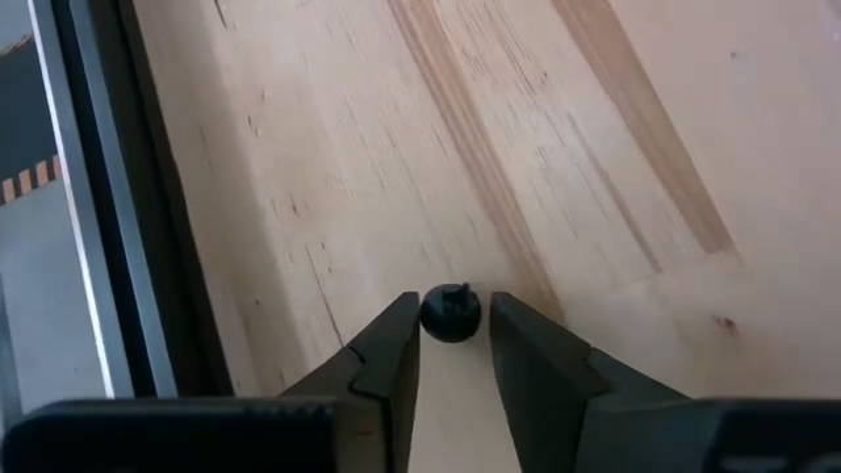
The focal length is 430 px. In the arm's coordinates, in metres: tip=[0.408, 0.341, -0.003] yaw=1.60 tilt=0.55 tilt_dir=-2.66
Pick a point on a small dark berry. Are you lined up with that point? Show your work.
Small dark berry: at (450, 313)
Spot straight below the gripper: (462, 314)
Error right in the image ≈ -0.002 m
Error up in the image ≈ 0.000 m
Image right, in the arm's axes = (cos(yaw), sin(yaw)) = (cos(1.60), sin(1.60)) = (-0.029, 1.000)
Image up, in the arm's axes = (-sin(yaw), cos(yaw)) = (-1.000, -0.029)
Move = error right × image right + error up × image up = -0.002 × (-0.029, 1.000) + 0.000 × (-1.000, -0.029) = (0.000, -0.002) m
Target = tip + move = (0.408, 0.341) + (0.000, -0.002) = (0.408, 0.339) m
Distance to move = √(0.000² + (-0.002)²) = 0.002 m
Lined up (within 0.02 m)? 0.002 < 0.02, so yes
